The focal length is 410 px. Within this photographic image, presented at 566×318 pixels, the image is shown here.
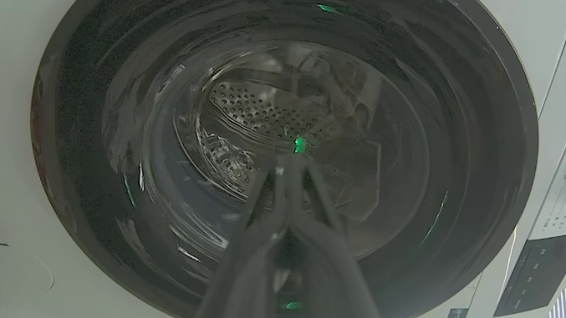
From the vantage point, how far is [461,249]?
46.0cm

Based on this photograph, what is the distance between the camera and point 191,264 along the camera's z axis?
52.1 centimetres

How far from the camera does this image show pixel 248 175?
530 mm

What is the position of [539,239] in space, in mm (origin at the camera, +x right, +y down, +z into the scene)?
(338, 107, 531)

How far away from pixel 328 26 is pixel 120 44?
0.182 metres

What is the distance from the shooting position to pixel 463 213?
1.441ft

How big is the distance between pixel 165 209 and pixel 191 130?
99 mm

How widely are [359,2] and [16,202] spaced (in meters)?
0.488

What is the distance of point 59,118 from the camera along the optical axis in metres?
0.403

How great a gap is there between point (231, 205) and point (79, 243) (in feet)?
0.603

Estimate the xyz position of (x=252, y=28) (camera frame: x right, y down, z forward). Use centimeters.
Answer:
(-2.7, -11.5, 35.9)

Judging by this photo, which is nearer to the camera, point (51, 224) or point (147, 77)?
point (147, 77)

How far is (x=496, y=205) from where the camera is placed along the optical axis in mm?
417

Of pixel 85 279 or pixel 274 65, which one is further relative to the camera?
pixel 85 279

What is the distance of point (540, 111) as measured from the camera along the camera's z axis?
1.284 ft

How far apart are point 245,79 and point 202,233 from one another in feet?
0.685

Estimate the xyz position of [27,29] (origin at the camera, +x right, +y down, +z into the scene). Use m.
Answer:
(-0.243, -0.123, 0.387)

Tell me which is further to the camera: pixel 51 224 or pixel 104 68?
pixel 51 224

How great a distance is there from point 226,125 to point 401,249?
25.4cm

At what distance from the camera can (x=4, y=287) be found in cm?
65.0

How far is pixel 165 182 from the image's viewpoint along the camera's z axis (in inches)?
19.45
